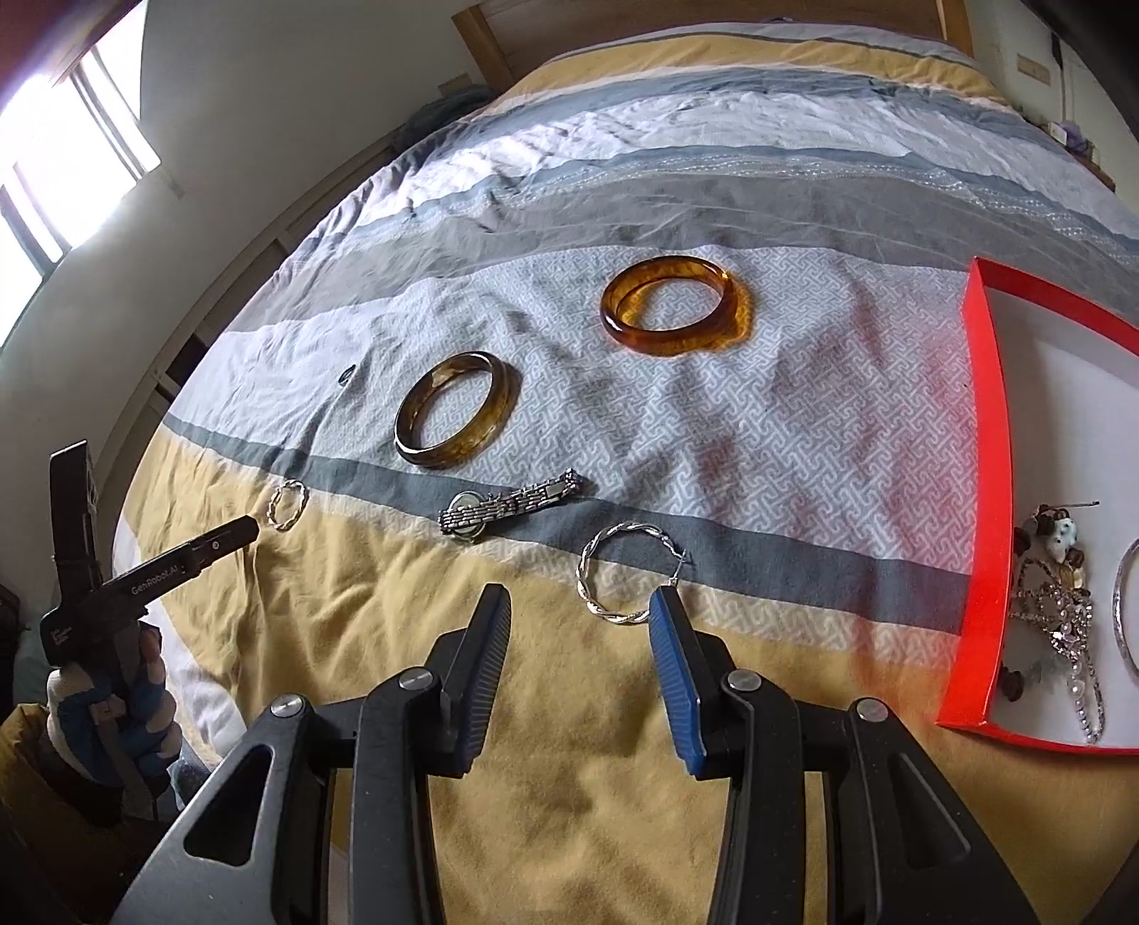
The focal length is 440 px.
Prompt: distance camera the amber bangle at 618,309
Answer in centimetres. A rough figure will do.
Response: about 23 centimeters

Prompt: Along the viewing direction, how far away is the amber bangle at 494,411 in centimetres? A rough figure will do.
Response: about 22 centimeters

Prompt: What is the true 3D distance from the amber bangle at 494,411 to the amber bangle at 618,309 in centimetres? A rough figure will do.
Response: about 9 centimeters

